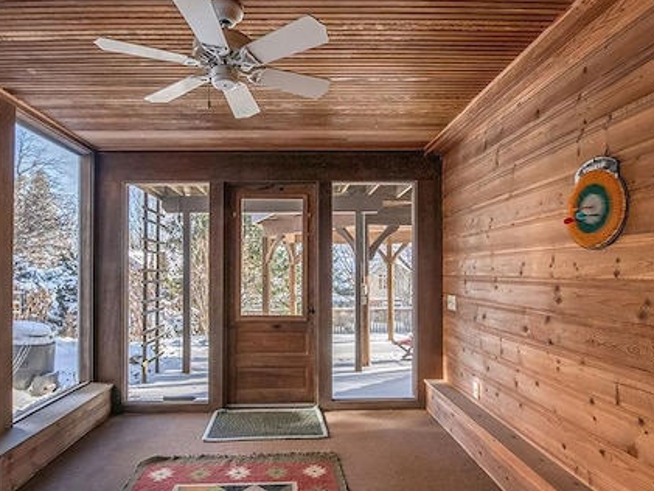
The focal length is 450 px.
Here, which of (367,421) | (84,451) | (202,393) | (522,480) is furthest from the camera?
(202,393)

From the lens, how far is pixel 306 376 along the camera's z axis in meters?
4.48

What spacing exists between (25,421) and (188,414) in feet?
4.72

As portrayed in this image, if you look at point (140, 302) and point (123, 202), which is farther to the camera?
point (140, 302)

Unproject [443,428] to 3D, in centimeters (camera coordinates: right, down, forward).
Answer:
(98, 156, 387)

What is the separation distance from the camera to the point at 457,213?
413 cm

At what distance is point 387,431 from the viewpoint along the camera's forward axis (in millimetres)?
3801

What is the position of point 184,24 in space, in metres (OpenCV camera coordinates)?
(-0.70, -1.07, 2.21)

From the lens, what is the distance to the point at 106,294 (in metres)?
4.21

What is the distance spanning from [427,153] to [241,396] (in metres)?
3.01

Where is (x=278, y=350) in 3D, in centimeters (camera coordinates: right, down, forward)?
(-49, 105, 446)

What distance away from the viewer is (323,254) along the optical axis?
4.52m

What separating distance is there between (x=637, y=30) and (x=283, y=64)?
1.68 meters

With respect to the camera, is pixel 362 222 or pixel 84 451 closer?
pixel 84 451

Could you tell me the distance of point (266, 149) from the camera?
4.38 m

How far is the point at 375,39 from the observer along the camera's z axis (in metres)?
2.41

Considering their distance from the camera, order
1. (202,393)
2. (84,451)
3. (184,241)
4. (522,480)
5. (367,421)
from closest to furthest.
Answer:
(522,480) → (84,451) → (367,421) → (202,393) → (184,241)

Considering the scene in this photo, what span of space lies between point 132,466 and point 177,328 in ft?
10.5

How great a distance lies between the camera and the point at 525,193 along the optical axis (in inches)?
114

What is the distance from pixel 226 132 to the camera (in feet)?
12.5

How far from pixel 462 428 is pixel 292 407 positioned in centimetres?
163

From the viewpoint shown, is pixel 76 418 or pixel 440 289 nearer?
pixel 76 418

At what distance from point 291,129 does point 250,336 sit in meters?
2.03
